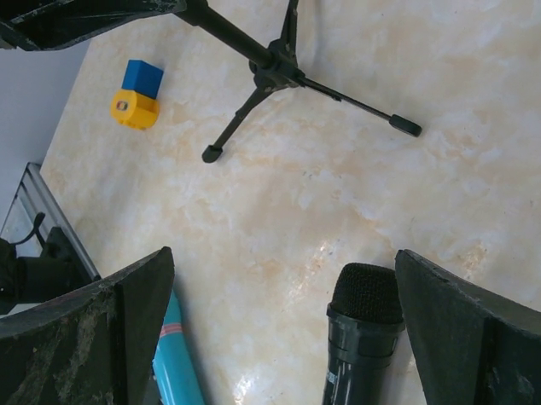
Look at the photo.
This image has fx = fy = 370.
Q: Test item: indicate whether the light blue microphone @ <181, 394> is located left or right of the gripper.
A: left
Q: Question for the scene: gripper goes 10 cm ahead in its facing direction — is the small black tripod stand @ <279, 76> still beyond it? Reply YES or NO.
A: YES.
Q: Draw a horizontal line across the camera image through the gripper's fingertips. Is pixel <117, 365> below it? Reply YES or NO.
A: YES.
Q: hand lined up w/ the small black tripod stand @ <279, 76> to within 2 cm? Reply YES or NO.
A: NO.
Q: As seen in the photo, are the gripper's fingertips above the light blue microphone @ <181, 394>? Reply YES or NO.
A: YES.
